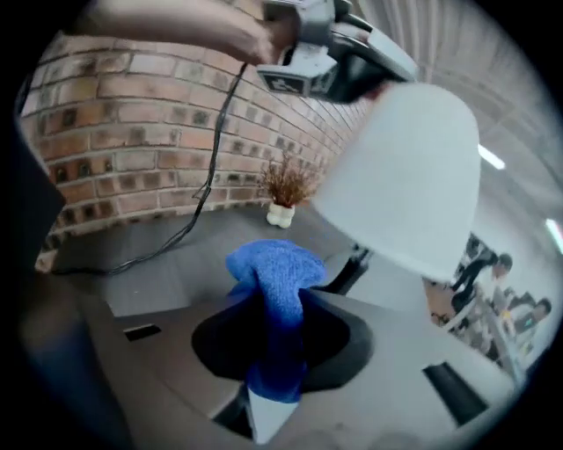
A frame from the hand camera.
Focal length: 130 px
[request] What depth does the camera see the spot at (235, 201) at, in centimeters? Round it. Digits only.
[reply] 53
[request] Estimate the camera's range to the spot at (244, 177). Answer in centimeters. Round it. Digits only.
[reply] 50
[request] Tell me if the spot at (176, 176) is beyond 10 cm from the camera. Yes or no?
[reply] Yes
